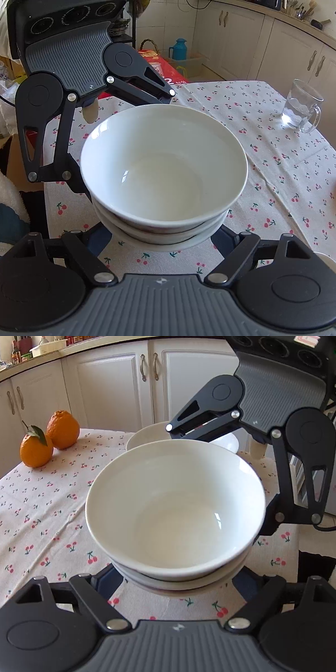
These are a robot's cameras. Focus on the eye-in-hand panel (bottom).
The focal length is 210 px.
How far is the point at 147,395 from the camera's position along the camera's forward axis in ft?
3.115

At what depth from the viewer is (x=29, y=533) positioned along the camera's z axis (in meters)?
0.258

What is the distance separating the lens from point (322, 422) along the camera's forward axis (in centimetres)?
11.1

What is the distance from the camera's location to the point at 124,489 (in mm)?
148

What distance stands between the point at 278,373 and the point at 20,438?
1.253m

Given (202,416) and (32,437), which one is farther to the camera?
(32,437)

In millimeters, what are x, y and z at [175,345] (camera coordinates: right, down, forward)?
(22, -707, 723)

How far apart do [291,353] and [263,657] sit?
171mm

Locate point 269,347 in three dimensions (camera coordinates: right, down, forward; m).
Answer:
(0.073, -0.117, 0.107)

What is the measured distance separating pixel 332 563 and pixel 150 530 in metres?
0.412

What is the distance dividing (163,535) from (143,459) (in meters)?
0.059

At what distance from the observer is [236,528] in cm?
13.3

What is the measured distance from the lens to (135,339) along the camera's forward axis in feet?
2.435

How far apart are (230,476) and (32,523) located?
0.289 meters

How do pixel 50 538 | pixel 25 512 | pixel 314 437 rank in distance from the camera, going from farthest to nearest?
pixel 25 512 > pixel 50 538 > pixel 314 437

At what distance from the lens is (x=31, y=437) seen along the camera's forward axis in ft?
1.122

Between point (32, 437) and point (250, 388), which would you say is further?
point (32, 437)

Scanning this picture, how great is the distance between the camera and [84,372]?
97.2 cm

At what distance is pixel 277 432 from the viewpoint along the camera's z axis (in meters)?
0.134

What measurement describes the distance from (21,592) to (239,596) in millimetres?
188

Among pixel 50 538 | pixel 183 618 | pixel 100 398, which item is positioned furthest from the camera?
pixel 100 398

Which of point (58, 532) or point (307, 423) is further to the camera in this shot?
point (58, 532)

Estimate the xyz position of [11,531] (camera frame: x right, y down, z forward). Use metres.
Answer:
(-0.250, 0.040, 0.261)
